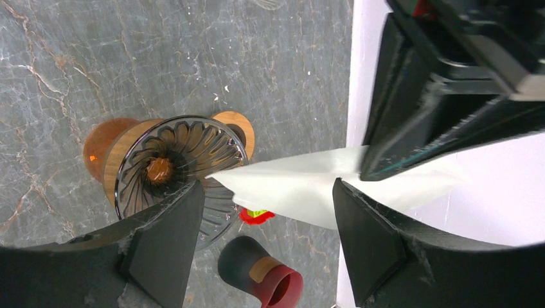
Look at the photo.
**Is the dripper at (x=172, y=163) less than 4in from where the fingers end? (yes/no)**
No.

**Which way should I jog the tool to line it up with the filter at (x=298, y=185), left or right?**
Easy: right.

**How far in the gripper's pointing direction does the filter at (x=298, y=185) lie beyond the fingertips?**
Roughly 0.8cm ahead of the tips.

